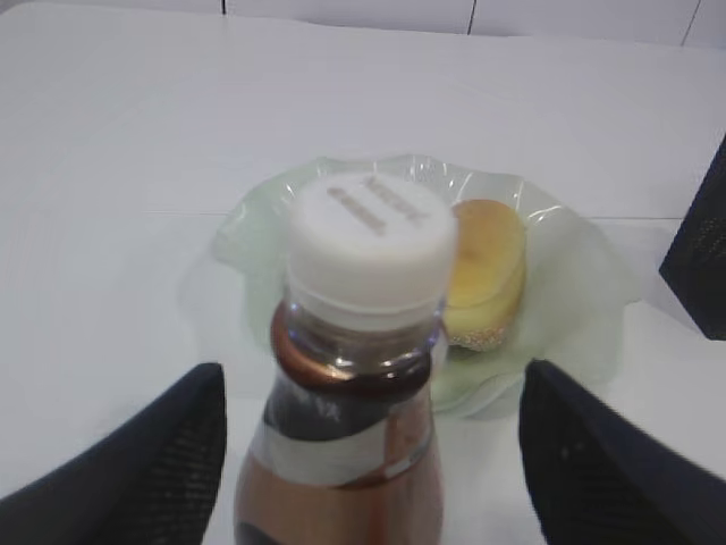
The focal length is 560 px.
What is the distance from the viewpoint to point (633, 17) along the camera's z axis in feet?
3.194

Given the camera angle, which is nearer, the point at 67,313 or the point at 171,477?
the point at 171,477

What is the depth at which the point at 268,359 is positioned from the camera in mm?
294

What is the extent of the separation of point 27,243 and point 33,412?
14.4cm

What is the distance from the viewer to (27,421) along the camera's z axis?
0.251 meters

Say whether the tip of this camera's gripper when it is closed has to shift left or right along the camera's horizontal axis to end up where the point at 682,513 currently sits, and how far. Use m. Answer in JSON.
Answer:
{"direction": "right", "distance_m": 0.035}

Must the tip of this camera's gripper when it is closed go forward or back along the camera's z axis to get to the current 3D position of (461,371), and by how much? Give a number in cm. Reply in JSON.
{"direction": "forward", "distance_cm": 16.9}

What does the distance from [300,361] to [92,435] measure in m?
0.187

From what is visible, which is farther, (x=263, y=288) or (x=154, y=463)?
(x=263, y=288)

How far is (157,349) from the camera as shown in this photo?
11.55 inches

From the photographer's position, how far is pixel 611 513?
0.081 meters

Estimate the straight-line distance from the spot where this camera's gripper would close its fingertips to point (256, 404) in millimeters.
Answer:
163

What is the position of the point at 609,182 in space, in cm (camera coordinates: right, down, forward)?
(22.4, -6.5, 51.1)

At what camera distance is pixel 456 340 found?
26.4cm

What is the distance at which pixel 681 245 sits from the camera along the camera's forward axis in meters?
0.371

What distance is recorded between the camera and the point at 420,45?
842 mm

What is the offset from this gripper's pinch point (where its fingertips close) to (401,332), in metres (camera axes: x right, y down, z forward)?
(0.004, -0.018, -0.020)

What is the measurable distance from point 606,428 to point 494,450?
18.4 cm

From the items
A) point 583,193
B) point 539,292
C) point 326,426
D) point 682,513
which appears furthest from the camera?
point 583,193

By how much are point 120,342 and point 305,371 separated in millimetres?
223

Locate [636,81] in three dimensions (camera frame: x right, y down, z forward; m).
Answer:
(0.382, -0.242, 0.788)

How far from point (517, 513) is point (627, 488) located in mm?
180

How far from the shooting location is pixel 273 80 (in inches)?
25.85

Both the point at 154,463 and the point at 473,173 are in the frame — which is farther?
the point at 473,173

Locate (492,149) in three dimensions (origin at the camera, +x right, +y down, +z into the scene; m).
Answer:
(0.127, -0.103, 0.550)

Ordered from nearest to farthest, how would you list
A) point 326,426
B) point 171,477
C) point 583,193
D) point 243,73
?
point 171,477
point 326,426
point 583,193
point 243,73

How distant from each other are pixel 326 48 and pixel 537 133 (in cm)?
34.3
